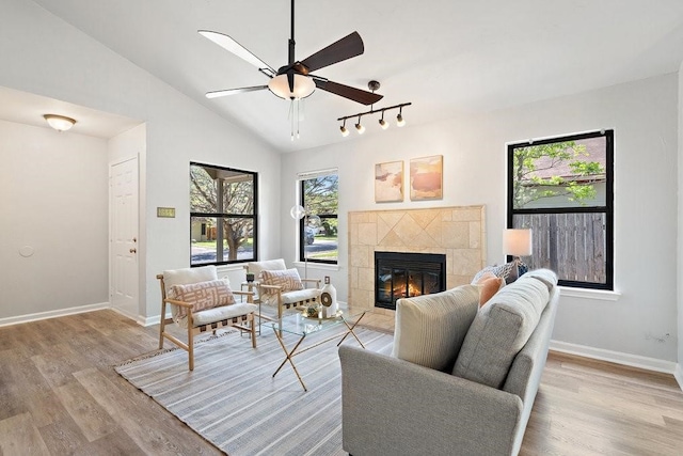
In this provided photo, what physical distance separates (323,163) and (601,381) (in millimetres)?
4207

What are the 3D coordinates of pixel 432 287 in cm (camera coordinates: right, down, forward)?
(118, 77, 434)

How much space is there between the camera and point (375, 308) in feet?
15.7

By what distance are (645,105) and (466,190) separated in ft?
5.60

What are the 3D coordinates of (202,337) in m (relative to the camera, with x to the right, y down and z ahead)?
(-1.55, 1.22, 3.72)

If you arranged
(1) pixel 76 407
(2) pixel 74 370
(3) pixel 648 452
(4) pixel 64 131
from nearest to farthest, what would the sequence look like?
(3) pixel 648 452, (1) pixel 76 407, (2) pixel 74 370, (4) pixel 64 131

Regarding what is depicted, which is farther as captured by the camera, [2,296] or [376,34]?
[2,296]

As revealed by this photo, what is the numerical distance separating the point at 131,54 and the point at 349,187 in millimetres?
3163

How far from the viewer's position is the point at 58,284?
15.1 feet

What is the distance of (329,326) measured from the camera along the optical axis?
8.99ft

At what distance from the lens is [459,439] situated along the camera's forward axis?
4.36ft

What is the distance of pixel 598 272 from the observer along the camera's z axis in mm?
3318

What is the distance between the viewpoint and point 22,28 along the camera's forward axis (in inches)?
130

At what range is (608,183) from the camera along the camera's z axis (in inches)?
128

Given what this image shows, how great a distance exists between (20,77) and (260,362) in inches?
143

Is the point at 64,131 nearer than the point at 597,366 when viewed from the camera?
No

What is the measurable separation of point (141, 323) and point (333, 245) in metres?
2.82

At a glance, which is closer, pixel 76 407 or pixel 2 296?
pixel 76 407

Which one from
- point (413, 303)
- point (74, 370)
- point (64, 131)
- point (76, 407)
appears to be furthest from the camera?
point (64, 131)

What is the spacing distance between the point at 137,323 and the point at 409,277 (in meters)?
3.59

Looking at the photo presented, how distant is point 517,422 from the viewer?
1210mm

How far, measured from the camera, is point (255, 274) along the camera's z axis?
429cm

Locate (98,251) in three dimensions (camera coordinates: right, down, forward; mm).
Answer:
(-3622, 350, 4996)
